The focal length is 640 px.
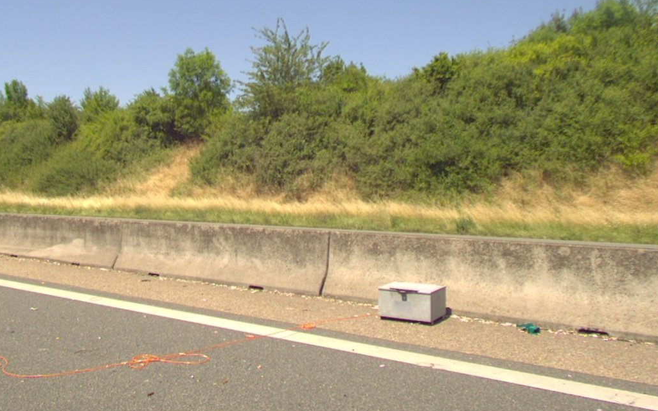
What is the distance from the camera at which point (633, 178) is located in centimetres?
2693

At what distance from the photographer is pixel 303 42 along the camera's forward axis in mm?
40058

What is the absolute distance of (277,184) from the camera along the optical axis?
3454 centimetres

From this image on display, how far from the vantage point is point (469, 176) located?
2897 centimetres

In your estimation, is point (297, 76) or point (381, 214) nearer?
point (381, 214)

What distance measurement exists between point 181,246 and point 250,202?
25.5 metres

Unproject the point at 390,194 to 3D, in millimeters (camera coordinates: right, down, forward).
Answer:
(2759, -529, 30939)

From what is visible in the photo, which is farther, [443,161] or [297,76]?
[297,76]

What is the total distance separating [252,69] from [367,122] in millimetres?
9043

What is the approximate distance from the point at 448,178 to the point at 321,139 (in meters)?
8.83

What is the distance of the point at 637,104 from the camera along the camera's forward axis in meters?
28.9

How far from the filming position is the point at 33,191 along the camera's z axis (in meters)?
45.2

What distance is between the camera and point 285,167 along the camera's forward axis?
3460 centimetres

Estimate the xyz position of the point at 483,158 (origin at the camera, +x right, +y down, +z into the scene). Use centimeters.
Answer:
(657, -200, 2923)

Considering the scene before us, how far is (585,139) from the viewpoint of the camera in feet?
92.4

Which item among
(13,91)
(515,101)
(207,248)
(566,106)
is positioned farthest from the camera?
(13,91)

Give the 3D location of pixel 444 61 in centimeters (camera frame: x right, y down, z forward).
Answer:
(591, -734, 3452)

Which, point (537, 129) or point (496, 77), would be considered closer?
point (537, 129)

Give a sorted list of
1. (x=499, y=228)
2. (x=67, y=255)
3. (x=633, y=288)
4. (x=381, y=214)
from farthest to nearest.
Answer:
(x=381, y=214)
(x=499, y=228)
(x=67, y=255)
(x=633, y=288)

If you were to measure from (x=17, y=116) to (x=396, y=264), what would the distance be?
71.5m

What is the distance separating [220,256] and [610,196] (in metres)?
21.3

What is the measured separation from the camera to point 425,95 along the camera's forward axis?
32853 millimetres

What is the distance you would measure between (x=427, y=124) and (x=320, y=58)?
1262 centimetres
